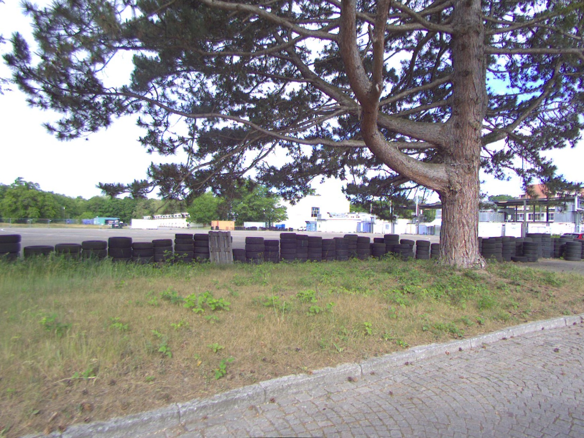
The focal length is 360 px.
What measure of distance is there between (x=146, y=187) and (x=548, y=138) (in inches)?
612

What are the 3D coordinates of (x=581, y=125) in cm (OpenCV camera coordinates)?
(1194, -370, 1503)

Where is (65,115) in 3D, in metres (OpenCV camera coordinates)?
(-4.92, -2.15, 7.73)

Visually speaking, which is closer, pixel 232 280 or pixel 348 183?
pixel 232 280

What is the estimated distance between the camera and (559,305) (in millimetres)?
6590

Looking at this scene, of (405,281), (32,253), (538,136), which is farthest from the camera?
(538,136)

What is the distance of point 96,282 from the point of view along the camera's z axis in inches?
263

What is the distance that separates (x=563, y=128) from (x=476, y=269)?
29.6ft

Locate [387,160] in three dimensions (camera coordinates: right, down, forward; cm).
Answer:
(232, -137, 882)

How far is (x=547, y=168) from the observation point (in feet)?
42.0

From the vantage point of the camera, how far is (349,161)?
1452cm

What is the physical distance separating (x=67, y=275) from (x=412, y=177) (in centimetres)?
840

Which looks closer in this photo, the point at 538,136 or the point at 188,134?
the point at 188,134

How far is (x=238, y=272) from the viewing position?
7.62 metres

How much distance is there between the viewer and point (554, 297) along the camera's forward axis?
7.14m

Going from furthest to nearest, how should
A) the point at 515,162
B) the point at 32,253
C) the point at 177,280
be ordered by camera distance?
the point at 515,162 > the point at 32,253 > the point at 177,280

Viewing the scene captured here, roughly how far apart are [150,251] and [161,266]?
2087 mm

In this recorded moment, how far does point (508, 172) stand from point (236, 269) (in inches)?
498

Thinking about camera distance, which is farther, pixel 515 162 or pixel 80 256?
pixel 515 162

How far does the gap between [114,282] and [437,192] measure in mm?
8101

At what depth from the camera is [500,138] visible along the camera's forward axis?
1359 centimetres

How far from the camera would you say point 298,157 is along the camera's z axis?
13.2 metres

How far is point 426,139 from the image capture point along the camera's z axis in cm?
989
